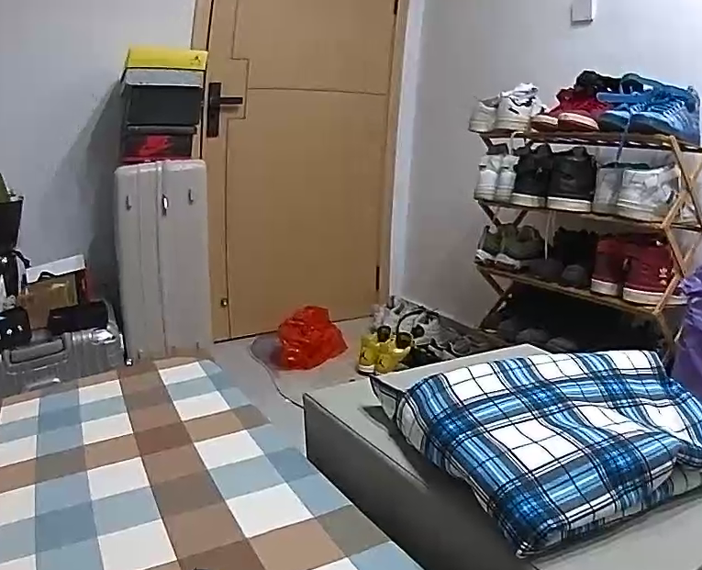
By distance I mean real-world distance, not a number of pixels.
Give an estimate of the distance between the point at [588, 508] and the point at [140, 451]. A rough figure will do. Tell me briefly.
About 0.4 m, straight-line.
Give an estimate of the distance between the point at [289, 397] and the point at [201, 296]. A rough figure will do. Tell me briefly.
About 0.4 m, straight-line.
Give an estimate of the distance between the point at [204, 2] and the point at [261, 243]. A rough figure will do. Tell me briefly.
About 0.9 m, straight-line.
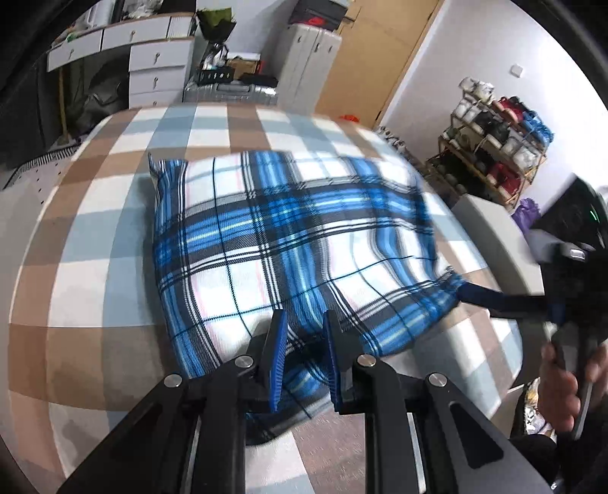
Give an estimate of the distance between the point at [352, 74] and the point at [158, 266]. A rough figure will do. Tell me briefly.
About 1.8 m, straight-line.
Give an estimate of the distance between the point at [273, 206] and the point at [466, 171]. A rough figure will do. Tell me briefly.
About 1.3 m, straight-line.
Give an estimate of the distance between the point at [205, 71] and the point at [333, 286]. A rough figure will do. Tell me briefly.
About 1.1 m, straight-line.
